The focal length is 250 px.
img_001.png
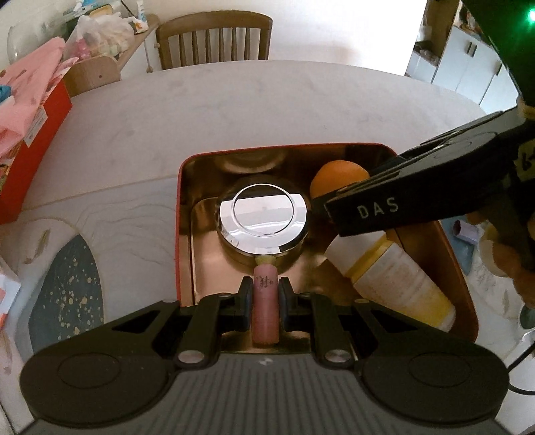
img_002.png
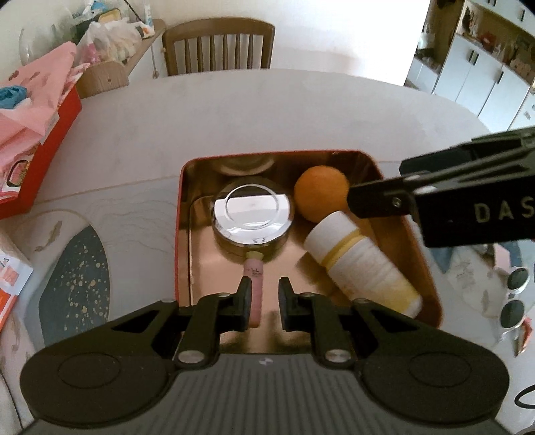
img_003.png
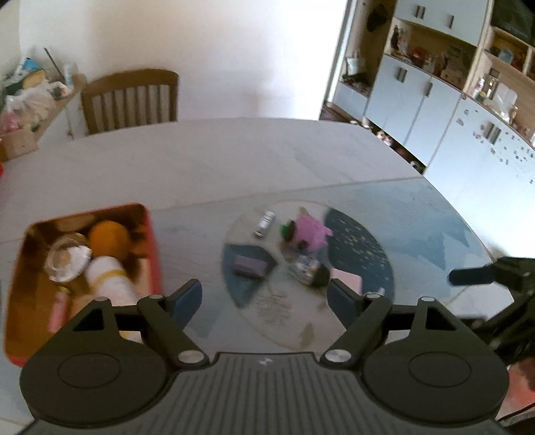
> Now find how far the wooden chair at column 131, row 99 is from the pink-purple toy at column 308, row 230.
Approx. 42.1in
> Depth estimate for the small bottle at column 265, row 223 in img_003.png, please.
Approx. 14.0in
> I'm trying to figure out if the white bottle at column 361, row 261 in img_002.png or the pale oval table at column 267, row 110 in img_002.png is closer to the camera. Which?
The white bottle
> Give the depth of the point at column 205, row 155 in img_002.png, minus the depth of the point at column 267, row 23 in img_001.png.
-17.2in
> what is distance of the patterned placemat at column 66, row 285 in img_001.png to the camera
Approx. 6.8in
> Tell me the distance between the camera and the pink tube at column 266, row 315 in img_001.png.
Approx. 5.0in
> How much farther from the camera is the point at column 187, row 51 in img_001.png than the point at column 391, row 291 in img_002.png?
25.5in
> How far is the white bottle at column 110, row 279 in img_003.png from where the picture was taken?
Approx. 8.2in
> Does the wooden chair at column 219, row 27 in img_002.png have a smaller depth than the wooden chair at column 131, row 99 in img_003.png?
Yes
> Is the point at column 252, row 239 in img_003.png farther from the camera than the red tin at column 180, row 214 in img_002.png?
Yes
